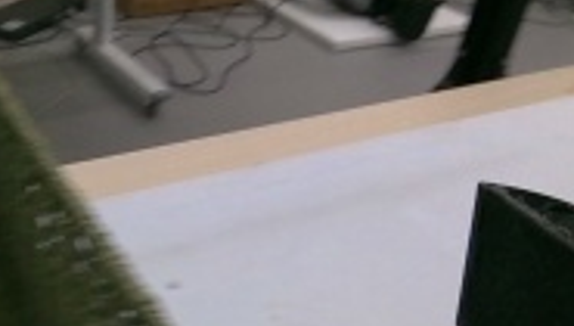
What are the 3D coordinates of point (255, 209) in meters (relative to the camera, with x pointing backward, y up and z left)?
(-0.456, -0.031, 0.022)

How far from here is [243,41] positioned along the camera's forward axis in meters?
2.374

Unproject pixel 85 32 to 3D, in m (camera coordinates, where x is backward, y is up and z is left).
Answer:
(-2.137, 0.429, 0.657)

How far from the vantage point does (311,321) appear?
376mm

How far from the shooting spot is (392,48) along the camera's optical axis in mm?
2507

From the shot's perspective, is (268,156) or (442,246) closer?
(442,246)

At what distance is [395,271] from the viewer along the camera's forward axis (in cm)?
42.6

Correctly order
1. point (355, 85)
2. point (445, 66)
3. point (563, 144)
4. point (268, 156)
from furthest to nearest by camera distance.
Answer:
point (445, 66)
point (355, 85)
point (563, 144)
point (268, 156)

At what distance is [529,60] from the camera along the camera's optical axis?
2.541 metres

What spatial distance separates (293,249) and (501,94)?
365mm

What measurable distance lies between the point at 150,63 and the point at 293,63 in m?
0.476

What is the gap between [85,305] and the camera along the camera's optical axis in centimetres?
23.4

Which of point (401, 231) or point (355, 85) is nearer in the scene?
point (401, 231)

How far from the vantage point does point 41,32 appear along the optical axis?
2.178 meters

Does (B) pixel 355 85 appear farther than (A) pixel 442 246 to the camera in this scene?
Yes

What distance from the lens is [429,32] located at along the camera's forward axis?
2.660 metres

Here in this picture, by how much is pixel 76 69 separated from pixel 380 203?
66.74 inches

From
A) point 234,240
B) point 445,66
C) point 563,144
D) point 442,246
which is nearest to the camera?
point 234,240

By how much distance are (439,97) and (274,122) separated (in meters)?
1.242

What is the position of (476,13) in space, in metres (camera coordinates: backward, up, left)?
(-1.558, 0.317, -0.390)

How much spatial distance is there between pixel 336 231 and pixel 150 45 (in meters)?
1.893

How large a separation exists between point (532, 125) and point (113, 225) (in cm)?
39.0

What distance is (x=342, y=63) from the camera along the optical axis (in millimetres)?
2337
